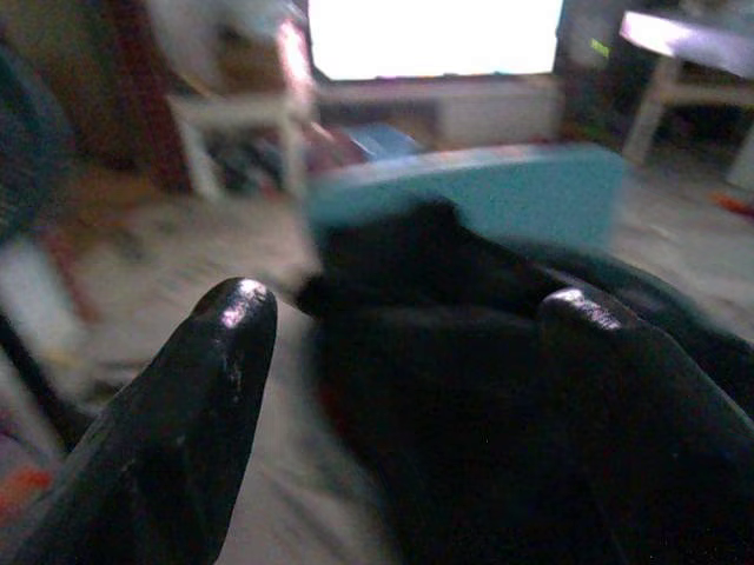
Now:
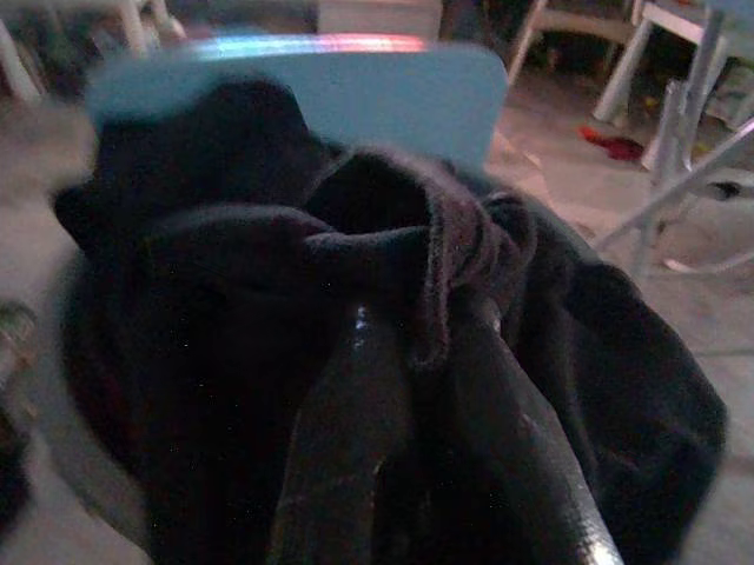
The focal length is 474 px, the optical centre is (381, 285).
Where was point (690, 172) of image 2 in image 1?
out of view
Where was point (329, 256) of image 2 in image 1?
moved
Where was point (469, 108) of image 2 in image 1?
[609, 196]
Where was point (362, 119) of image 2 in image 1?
[516, 209]
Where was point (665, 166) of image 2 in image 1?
out of view
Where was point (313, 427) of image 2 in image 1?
on the gripper
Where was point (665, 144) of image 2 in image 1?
out of view
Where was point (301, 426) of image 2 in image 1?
on the gripper
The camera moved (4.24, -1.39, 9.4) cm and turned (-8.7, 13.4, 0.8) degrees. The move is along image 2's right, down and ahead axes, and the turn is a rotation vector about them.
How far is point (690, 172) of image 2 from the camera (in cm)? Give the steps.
In image 1: out of view, so can't triangulate
Depth by eye ≈ 62.9 cm
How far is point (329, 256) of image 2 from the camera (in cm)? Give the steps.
In image 1: it moved, so can't triangulate
Depth by eye ≈ 8.5 cm
